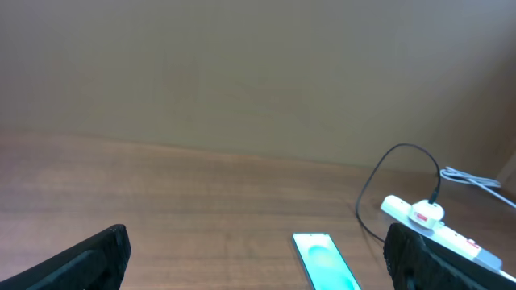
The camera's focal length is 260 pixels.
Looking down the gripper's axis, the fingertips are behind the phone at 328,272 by 0.186 m.
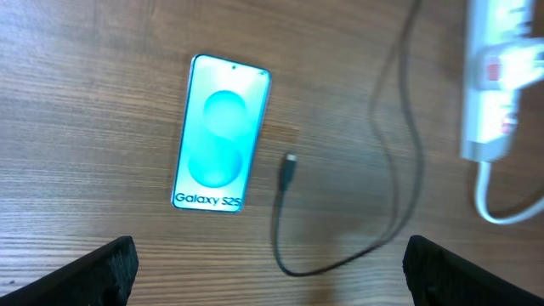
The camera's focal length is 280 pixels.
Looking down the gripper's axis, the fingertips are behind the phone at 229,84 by 0.181 m.
